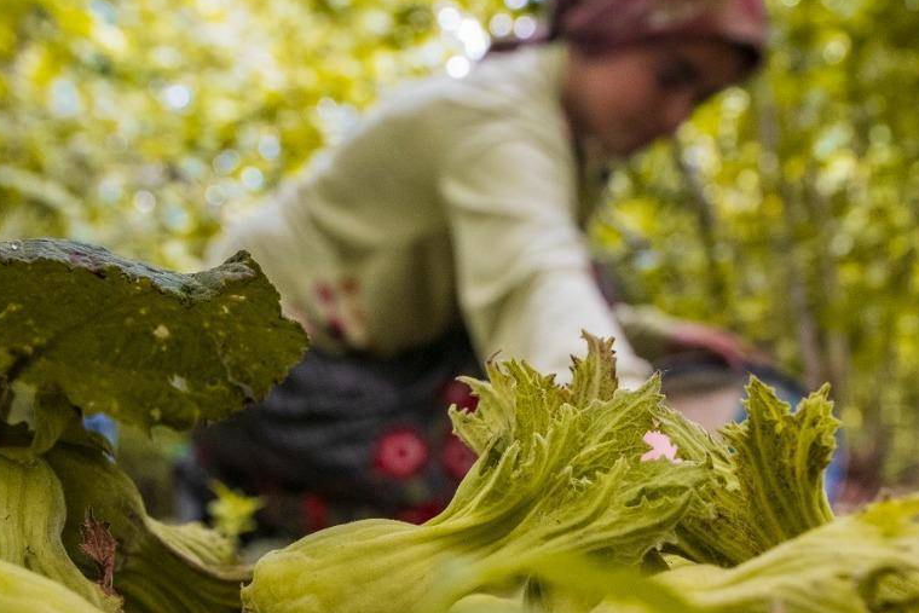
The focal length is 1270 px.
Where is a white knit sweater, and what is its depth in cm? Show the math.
Pixel: (445, 223)
Endpoints: (209, 254), (596, 200)
Apparent size = √((596 − 209)² + (254 − 200)²) = 391 px
Real size ≈ 55.0 cm
Distance = focal length × real size ÷ apparent size = 1270 × 55.0 ÷ 391 = 178.6 cm
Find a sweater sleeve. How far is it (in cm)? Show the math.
Pixel: (525, 252)
Endpoints: (477, 129), (568, 366)
Apparent size = √((568 − 477)² + (366 − 129)²) = 254 px
Real size ≈ 32.1 cm
Distance = focal length × real size ÷ apparent size = 1270 × 32.1 ÷ 254 = 160.5 cm
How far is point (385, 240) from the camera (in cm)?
186.1
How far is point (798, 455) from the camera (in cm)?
60.2
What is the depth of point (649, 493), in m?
0.617
